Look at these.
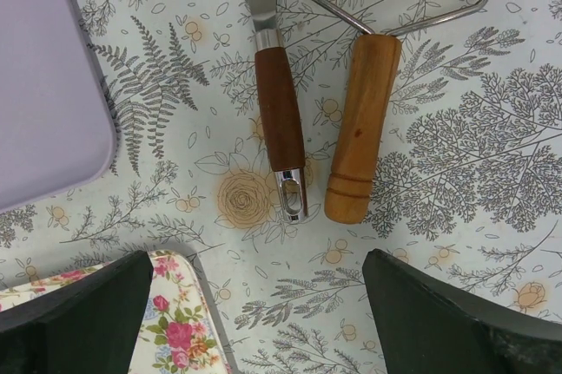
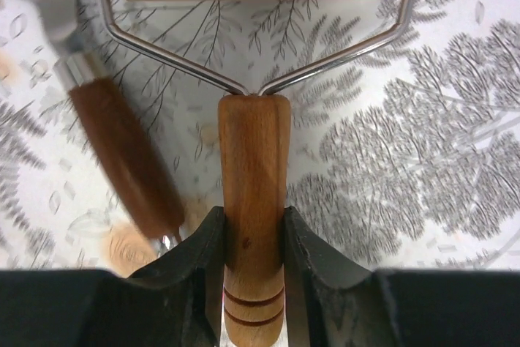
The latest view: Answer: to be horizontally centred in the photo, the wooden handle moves right.
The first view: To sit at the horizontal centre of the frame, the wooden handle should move left.
